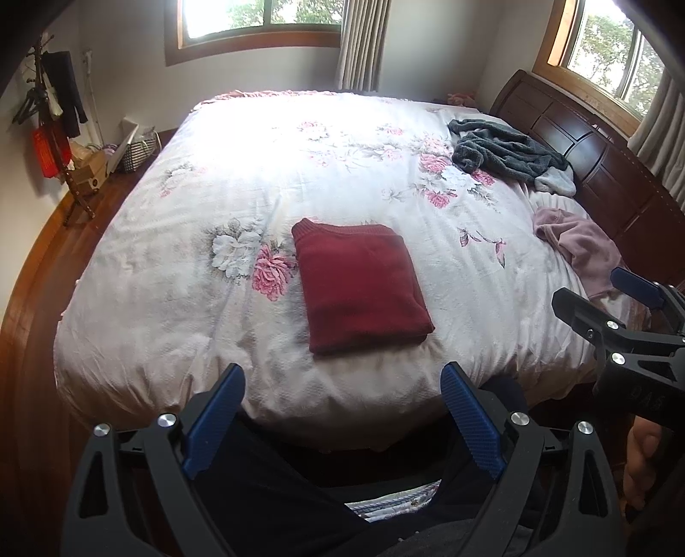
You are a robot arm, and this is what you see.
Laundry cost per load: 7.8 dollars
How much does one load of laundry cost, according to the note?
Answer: One load of laundry costs 7.8 dollars.
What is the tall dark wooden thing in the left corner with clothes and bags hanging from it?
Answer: It is a coat rack.
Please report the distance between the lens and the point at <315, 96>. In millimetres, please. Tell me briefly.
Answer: 1191 millimeters or so.
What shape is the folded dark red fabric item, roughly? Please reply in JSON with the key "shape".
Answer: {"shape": "rectangular"}
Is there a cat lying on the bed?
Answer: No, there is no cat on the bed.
